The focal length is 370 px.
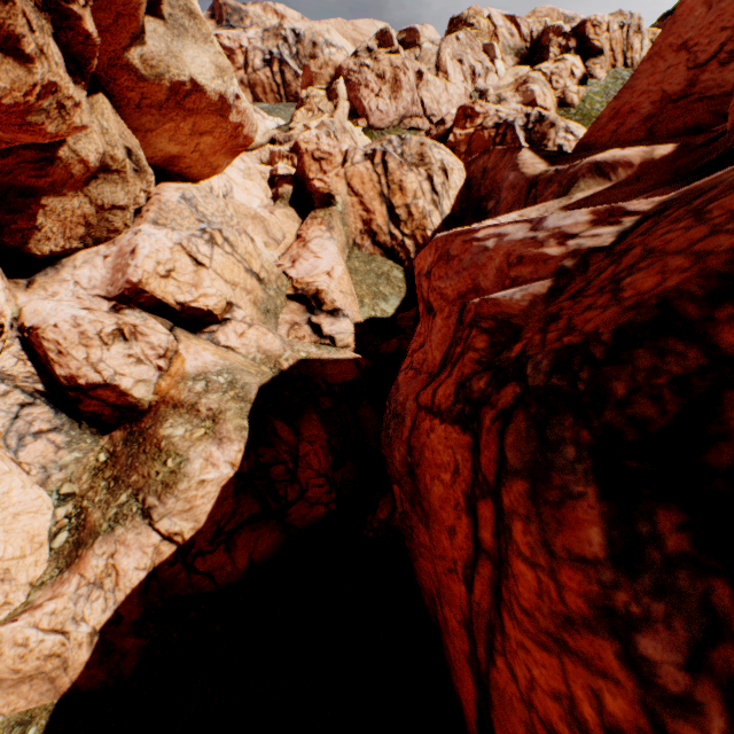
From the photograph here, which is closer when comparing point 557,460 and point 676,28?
point 557,460

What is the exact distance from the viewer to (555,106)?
139 ft

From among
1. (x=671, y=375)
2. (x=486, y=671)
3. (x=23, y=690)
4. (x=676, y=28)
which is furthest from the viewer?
(x=676, y=28)

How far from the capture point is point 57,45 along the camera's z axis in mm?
8852

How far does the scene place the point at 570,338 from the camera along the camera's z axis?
5102mm

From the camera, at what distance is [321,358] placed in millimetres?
15812

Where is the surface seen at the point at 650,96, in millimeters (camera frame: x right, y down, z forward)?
(17088, -16260, 22094)

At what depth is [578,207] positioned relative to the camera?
14742 mm

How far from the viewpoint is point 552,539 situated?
13.8 feet

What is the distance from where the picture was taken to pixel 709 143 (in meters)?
13.9

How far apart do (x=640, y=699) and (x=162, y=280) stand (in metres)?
14.8

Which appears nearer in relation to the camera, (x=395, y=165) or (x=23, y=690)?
(x=23, y=690)

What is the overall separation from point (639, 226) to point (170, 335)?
13.4 metres

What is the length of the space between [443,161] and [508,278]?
22.0 meters

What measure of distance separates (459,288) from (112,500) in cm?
1179

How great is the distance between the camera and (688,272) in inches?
160

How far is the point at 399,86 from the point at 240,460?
3724 cm

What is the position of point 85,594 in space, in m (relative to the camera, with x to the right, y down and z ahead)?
(-7.44, 6.02, 9.70)

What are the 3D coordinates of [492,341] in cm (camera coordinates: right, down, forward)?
(233, -48, 681)

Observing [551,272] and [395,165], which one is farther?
[395,165]

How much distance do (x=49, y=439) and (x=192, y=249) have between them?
798 cm

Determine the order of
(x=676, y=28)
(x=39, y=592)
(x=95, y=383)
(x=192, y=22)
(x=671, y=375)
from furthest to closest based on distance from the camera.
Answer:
(x=676, y=28), (x=192, y=22), (x=95, y=383), (x=39, y=592), (x=671, y=375)

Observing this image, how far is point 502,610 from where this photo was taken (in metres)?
5.60
